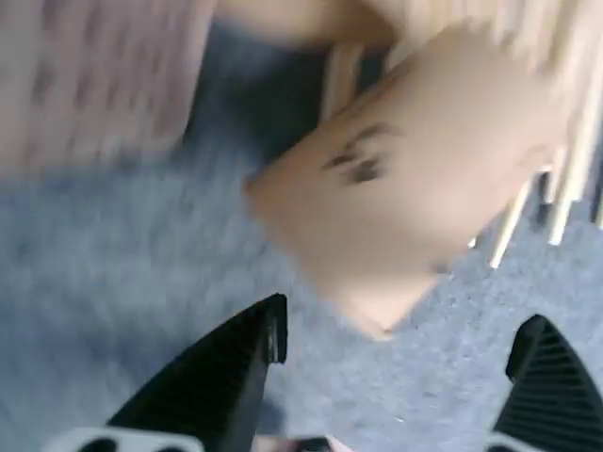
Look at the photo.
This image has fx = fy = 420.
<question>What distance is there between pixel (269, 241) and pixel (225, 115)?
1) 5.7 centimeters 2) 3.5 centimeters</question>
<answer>1) 5.7 centimeters</answer>
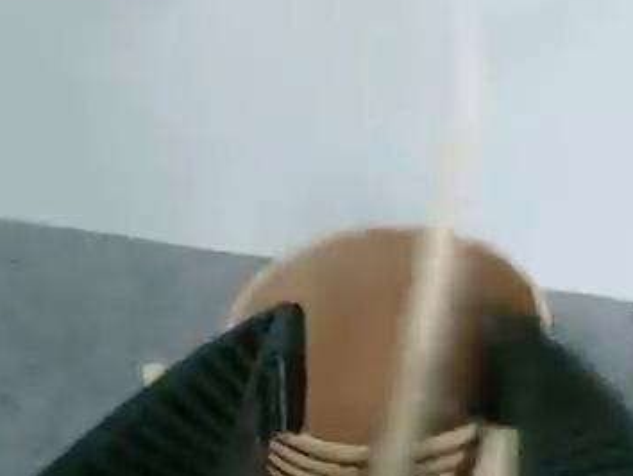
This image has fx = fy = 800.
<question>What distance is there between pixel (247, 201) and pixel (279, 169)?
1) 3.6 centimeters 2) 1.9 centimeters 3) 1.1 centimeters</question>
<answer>1) 3.6 centimeters</answer>
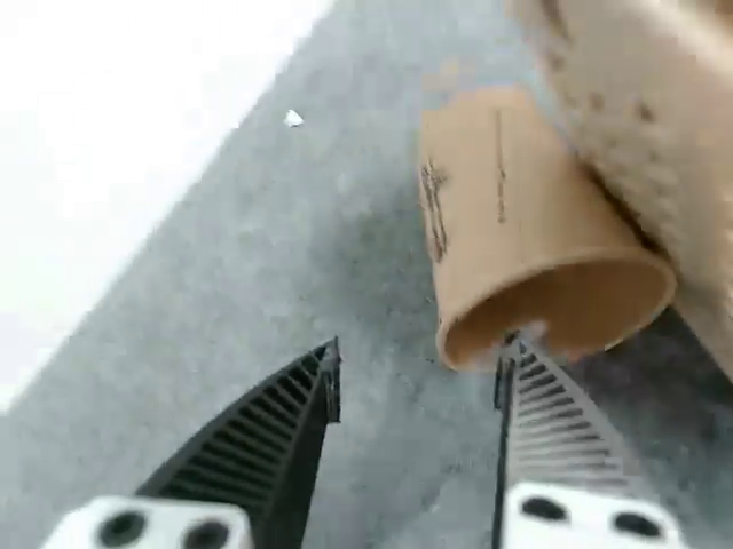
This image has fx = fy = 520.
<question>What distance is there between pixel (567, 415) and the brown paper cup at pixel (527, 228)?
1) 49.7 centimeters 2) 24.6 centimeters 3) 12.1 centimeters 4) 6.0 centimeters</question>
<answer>4) 6.0 centimeters</answer>
